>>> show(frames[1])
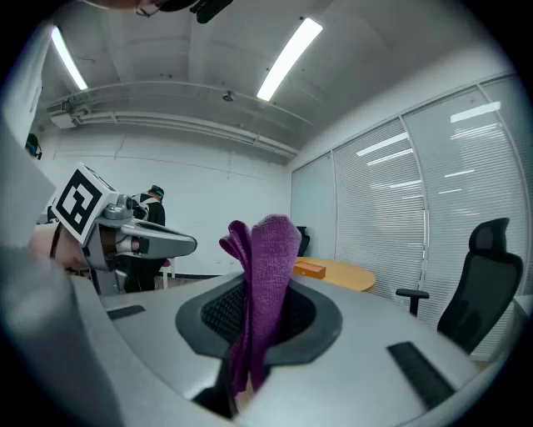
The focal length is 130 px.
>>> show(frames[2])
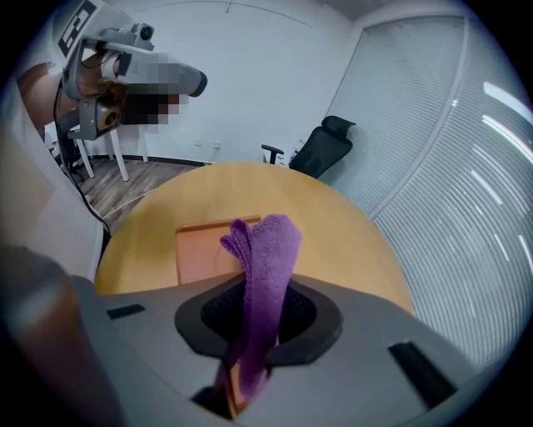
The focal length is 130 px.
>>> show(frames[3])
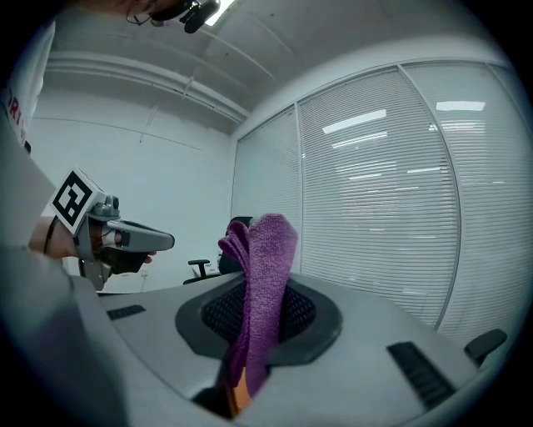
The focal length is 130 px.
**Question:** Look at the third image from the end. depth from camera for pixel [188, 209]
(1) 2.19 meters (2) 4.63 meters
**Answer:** (1)

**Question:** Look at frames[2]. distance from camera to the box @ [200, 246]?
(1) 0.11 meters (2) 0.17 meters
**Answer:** (2)

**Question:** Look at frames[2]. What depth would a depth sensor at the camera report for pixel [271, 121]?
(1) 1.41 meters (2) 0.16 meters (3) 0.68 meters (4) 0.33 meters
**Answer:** (1)

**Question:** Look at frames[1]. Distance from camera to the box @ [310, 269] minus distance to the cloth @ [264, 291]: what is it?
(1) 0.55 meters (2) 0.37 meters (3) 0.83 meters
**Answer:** (3)

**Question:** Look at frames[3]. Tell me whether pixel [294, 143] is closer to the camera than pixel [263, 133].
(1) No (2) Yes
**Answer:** (2)

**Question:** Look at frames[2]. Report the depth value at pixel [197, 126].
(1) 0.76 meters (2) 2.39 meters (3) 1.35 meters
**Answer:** (3)

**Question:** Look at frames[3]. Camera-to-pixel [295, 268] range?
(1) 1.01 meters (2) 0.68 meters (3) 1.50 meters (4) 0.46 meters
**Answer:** (1)

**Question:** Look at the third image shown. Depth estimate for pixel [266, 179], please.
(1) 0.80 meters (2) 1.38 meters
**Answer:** (2)

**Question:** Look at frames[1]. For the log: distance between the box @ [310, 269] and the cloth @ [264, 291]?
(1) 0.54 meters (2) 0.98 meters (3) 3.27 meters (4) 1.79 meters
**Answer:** (2)

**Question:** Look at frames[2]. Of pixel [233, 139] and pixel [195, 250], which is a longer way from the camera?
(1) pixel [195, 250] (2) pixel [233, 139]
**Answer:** (2)

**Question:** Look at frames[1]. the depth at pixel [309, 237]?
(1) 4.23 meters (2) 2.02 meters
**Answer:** (2)

